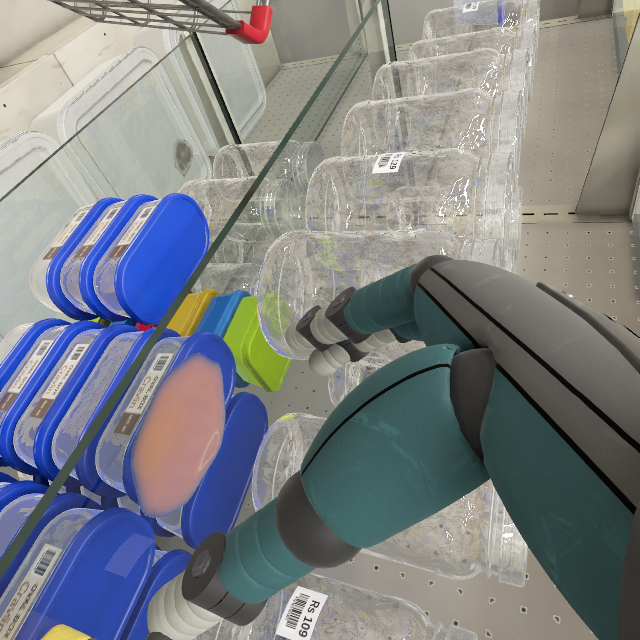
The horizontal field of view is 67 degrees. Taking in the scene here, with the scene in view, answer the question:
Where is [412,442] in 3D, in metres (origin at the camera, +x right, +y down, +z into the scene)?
(0.014, 0.019, 0.076)

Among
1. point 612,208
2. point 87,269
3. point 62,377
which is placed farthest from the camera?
point 612,208

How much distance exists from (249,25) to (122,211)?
30.4 cm

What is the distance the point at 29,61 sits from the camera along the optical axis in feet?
3.296

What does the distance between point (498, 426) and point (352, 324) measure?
0.268 feet

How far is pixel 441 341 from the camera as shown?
93mm

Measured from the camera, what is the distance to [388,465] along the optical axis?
7.8 centimetres

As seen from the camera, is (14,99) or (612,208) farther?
(14,99)

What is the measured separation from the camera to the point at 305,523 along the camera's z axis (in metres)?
0.087

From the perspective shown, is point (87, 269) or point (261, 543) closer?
point (261, 543)

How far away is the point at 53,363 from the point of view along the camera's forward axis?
0.515 m

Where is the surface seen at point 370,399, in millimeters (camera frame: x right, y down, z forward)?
(9, 13, 82)

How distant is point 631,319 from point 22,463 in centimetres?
79.2

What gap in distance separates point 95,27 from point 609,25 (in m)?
1.312

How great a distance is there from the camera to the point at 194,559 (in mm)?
107

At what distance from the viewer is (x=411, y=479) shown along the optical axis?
0.077 metres

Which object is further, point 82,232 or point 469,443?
point 82,232

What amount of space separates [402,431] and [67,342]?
0.538 m

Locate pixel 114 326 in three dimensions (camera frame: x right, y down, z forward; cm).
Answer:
(-22.2, 0.7, 52.6)

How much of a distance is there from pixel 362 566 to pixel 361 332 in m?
0.517

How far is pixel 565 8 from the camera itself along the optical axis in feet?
4.770

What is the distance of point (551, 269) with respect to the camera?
2.634 feet

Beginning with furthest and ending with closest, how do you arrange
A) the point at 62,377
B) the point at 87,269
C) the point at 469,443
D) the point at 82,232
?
the point at 82,232
the point at 87,269
the point at 62,377
the point at 469,443
